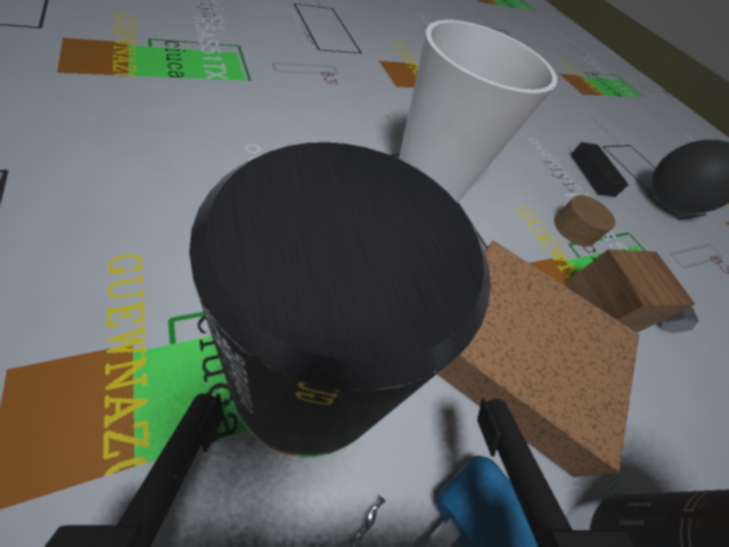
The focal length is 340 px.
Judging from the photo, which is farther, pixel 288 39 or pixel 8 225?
pixel 288 39

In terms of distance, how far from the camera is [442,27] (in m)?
0.214

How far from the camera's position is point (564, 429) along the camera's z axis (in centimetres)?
15.3

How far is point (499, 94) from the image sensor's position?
180 mm

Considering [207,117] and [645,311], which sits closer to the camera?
[645,311]

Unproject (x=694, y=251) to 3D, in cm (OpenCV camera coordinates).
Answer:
(29.8, -2.0, 30.9)

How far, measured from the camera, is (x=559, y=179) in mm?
327

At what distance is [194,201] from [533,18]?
27.75 inches

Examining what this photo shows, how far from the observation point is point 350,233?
0.266ft

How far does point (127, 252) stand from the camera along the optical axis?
0.607 ft

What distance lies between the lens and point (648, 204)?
0.338 m

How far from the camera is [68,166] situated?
8.19 inches

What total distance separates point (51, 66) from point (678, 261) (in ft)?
1.723

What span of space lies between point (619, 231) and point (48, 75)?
468 mm

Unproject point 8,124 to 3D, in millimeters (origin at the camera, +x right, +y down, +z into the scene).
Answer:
(-224, -94, 216)

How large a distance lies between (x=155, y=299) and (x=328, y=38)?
0.355m

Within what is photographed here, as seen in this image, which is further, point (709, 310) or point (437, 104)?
point (709, 310)
